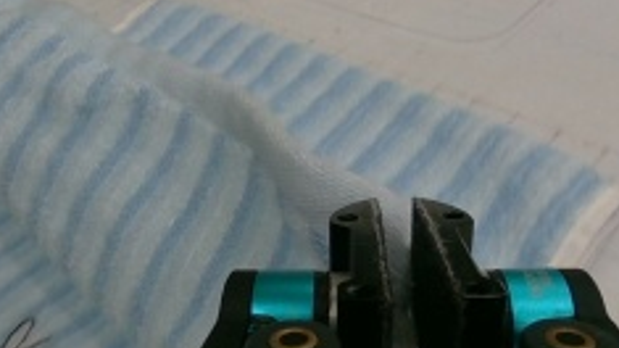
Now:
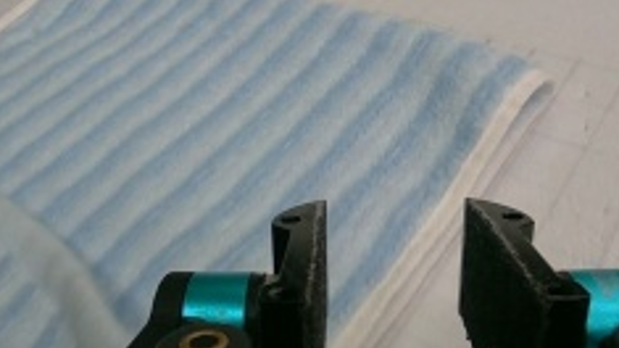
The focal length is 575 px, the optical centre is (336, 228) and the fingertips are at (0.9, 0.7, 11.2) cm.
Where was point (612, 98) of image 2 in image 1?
out of view
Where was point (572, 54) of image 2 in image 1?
out of view
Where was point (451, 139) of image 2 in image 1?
[514, 262]
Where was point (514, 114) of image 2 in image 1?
[586, 242]
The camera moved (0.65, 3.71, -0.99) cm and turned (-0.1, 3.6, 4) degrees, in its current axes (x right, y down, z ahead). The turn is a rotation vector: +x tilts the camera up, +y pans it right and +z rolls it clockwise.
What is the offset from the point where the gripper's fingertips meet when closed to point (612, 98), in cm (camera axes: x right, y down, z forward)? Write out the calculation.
Same point in image 1: out of view, so can't triangulate
Depth by eye ~ 21.5 cm
Right of the camera = (x - centre x) * depth / focal length = (612 - 336) * 21.5 / 575 = 10.3 cm
Down from the camera = (y - centre y) * depth / focal length = (98 - 228) * 21.5 / 575 = -4.9 cm
Offset = (right, down, depth) - fingertips = (10.3, -4.9, 21.5) - (0.9, 0.7, 11.2) = (9.4, -5.6, 10.3) cm
Would the fingertips close on that exact spot? no
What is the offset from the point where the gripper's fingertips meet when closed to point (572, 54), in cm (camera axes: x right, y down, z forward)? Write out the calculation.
Same point in image 1: out of view, so can't triangulate
Depth by eye ~ 23.5 cm
Right of the camera = (x - centre x) * depth / focal length = (572 - 336) * 23.5 / 575 = 9.6 cm
Down from the camera = (y - centre y) * depth / focal length = (54 - 228) * 23.5 / 575 = -7.1 cm
Offset = (right, down, depth) - fingertips = (9.6, -7.1, 23.5) - (0.9, 0.7, 11.2) = (8.7, -7.8, 12.3) cm
Would the fingertips close on that exact spot? no
